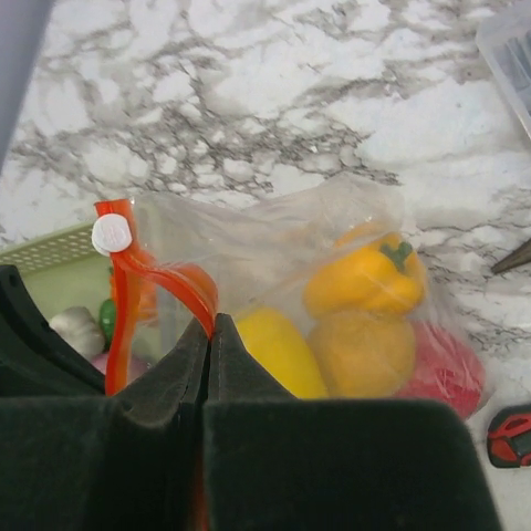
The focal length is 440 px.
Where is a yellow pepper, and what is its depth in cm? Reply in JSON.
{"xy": [379, 279], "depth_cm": 29.2}
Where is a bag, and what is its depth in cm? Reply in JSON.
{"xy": [333, 301], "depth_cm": 30.0}
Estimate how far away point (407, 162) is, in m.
0.386
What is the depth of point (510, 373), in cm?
33.0
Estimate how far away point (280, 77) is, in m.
0.455
